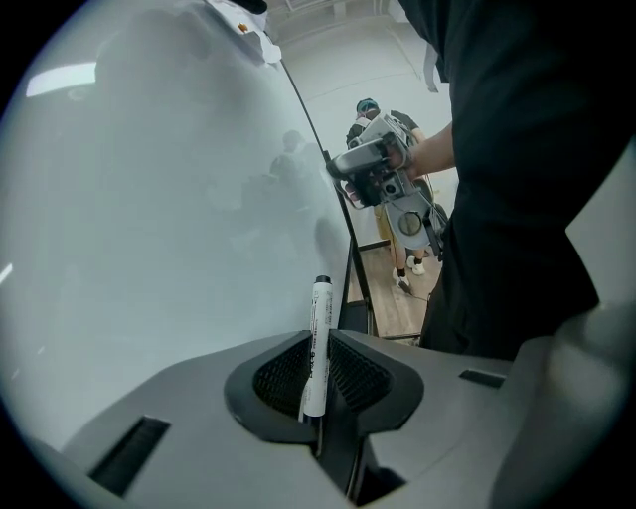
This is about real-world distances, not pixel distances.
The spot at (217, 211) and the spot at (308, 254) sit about 0.127 meters from each other.
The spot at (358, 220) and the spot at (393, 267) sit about 0.788 meters from each other.
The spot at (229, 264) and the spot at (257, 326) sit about 0.046 meters from each other.
